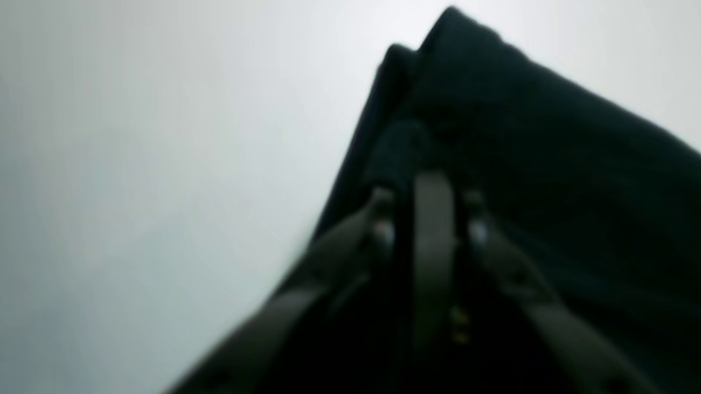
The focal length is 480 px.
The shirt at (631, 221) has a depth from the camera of 6 in.
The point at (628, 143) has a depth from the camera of 6 in.
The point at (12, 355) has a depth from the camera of 6 in.
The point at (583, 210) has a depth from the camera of 6 in.
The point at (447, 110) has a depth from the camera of 6 in.
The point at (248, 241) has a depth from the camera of 6 in.
